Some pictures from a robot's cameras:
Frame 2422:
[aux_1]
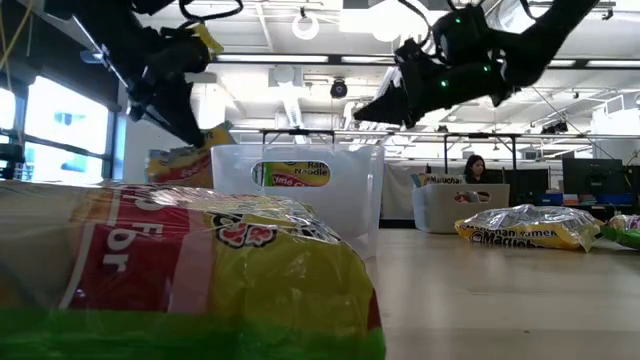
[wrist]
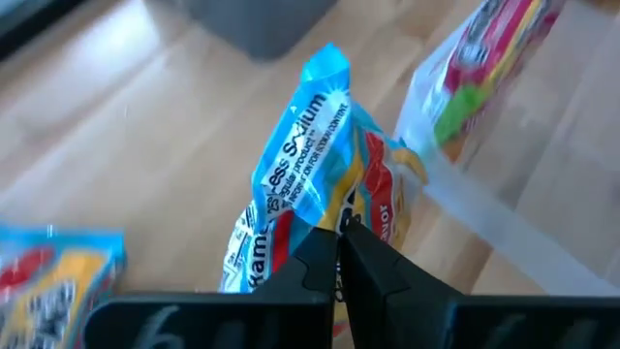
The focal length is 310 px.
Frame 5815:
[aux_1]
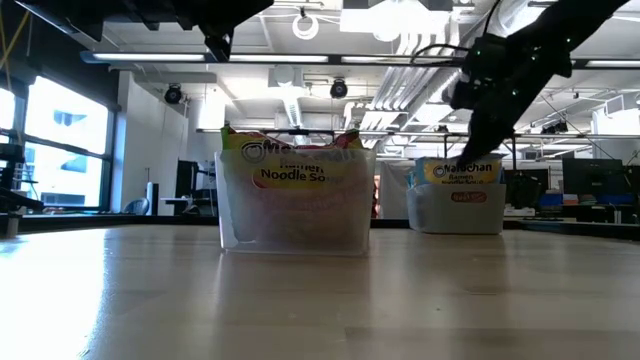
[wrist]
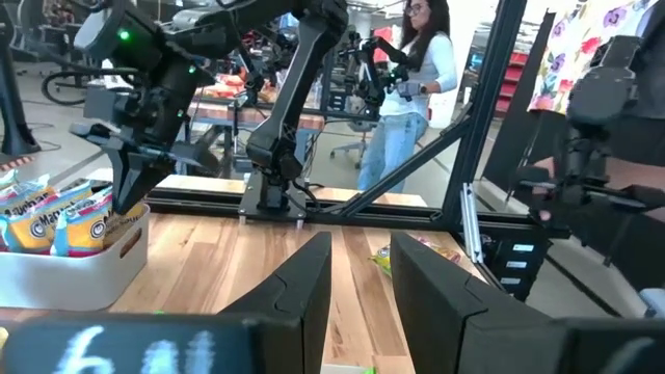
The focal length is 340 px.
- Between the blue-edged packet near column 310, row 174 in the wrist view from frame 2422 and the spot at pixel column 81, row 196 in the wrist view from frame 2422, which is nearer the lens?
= blue-edged packet near column 310, row 174 in the wrist view from frame 2422
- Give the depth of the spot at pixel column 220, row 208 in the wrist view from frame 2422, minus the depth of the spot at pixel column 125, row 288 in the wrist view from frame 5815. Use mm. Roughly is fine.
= -203
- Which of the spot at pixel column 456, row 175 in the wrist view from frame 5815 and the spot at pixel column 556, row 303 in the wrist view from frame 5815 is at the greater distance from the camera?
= spot at pixel column 556, row 303 in the wrist view from frame 5815
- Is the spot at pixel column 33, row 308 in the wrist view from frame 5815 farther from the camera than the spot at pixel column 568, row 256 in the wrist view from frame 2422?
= Yes.
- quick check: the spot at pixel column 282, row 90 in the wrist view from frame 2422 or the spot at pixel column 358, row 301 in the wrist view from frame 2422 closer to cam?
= spot at pixel column 358, row 301 in the wrist view from frame 2422
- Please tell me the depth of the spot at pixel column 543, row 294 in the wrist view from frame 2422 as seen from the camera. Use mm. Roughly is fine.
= 216
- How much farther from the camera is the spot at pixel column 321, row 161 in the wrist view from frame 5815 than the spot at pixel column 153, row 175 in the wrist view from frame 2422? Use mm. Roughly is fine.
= 3353
